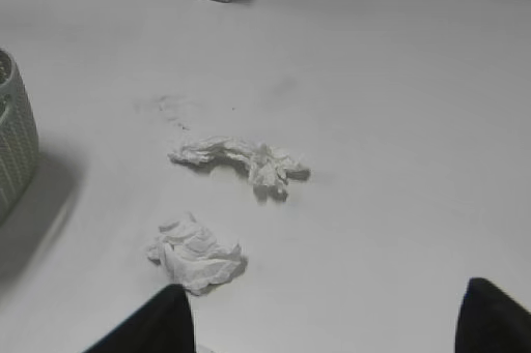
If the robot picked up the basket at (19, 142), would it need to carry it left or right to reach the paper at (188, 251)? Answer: Right.
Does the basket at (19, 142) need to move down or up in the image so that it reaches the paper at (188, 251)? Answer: Down.
